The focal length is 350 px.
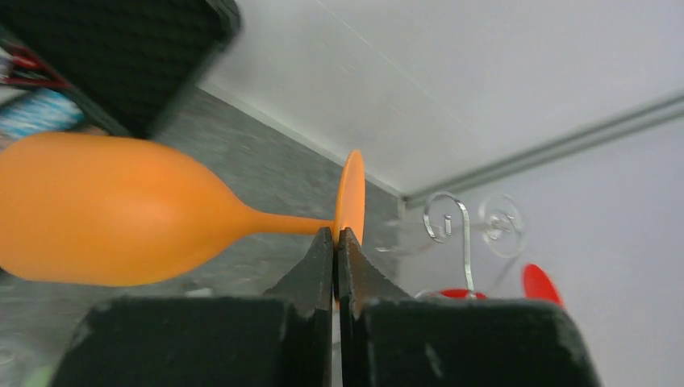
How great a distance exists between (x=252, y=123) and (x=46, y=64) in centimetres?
28.8

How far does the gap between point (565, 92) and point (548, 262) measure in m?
0.264

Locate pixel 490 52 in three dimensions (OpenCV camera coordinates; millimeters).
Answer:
(207, -197, 479)

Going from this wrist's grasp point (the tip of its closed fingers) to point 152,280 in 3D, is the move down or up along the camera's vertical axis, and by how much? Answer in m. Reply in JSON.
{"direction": "down", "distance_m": 0.024}

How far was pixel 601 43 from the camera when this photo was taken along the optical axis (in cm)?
44.3

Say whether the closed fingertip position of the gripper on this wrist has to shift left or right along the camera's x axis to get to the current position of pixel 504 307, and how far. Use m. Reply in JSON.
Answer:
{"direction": "right", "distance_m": 0.018}

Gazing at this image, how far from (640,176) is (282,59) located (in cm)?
55.9

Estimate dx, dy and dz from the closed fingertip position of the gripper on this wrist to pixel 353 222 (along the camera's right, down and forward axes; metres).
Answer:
(0.008, -0.004, 0.007)

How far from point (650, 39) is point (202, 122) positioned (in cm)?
62.5

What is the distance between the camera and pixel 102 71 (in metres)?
0.399

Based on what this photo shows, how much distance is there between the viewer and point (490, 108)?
567 millimetres

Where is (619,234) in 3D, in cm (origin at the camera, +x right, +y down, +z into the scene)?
(40.1, 5.7, 49.5)

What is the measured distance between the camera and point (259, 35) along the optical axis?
0.506m

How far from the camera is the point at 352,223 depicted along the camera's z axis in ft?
0.513

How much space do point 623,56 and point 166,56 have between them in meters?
0.565

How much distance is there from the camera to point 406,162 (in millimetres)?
726

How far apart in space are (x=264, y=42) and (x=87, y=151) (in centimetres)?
41.0

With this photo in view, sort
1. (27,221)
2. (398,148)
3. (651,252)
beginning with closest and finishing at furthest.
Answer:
(27,221) < (651,252) < (398,148)

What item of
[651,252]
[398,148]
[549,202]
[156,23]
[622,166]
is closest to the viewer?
[156,23]

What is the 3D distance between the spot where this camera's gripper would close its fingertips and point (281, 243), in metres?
0.447

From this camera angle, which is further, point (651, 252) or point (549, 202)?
point (549, 202)

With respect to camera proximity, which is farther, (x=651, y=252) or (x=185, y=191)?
(x=651, y=252)

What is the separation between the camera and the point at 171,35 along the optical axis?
14.02 inches

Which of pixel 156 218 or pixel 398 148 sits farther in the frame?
pixel 398 148

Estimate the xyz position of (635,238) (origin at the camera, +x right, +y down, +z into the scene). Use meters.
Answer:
(0.409, 0.060, 0.479)

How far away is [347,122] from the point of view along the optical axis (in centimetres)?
64.4

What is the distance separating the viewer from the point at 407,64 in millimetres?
518
